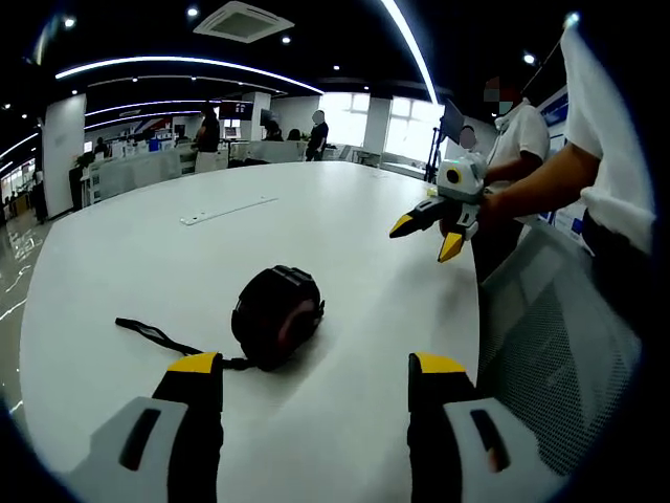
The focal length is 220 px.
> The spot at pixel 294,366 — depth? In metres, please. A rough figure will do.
0.19 metres.
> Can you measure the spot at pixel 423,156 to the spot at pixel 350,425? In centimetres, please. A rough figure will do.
595 centimetres.
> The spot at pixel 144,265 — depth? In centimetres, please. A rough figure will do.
28 centimetres.
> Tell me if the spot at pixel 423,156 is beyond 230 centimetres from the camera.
Yes.
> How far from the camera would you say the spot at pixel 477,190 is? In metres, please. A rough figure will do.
0.27 metres.
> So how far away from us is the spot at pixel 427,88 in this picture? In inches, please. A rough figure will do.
148 inches.
